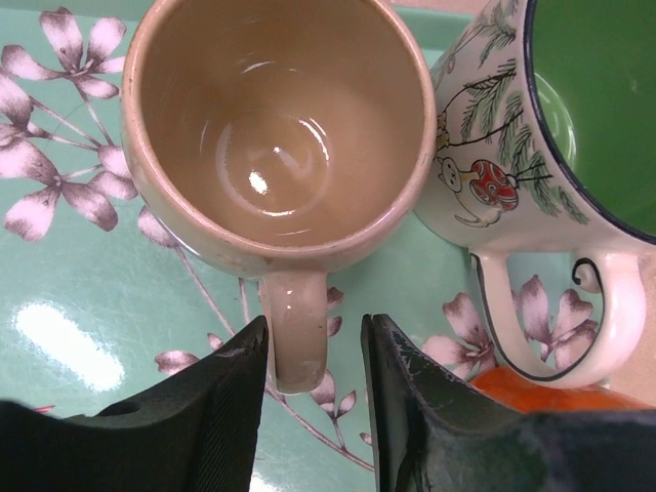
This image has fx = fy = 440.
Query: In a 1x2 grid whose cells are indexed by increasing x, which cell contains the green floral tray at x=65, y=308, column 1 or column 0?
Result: column 0
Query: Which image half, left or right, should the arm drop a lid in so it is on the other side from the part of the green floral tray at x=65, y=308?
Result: right
